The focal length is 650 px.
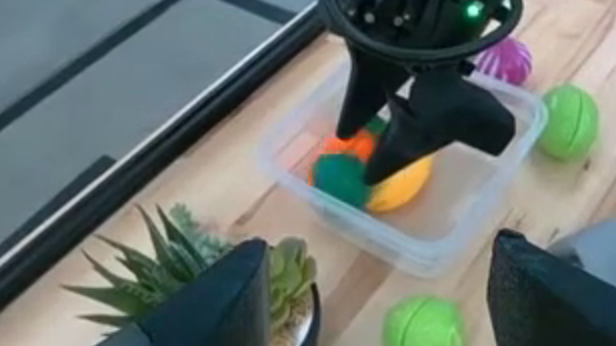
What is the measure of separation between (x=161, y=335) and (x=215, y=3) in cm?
229.9

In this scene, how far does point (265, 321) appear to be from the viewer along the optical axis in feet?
0.326

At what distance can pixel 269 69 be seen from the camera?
0.643 meters

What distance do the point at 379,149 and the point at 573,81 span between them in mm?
255

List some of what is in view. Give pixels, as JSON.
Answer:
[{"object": "clear tupperware", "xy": [479, 197]}]

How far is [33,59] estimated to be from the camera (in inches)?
85.82

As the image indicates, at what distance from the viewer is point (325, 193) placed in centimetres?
46.0

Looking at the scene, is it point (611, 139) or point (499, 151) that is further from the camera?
point (611, 139)

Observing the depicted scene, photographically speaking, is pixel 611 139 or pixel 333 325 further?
pixel 611 139

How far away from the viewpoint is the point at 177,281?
381 millimetres

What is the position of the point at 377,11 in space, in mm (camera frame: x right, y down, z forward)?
(41, -96, 380)

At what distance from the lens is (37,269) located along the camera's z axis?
0.517 metres

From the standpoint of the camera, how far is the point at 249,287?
87 mm

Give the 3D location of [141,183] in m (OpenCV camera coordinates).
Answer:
(-0.146, 0.009, 0.568)

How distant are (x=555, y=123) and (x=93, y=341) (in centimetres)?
38.6

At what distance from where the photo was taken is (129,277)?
50.6 cm

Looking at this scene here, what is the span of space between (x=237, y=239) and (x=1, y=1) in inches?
92.51

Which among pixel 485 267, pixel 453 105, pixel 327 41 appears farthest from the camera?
pixel 327 41
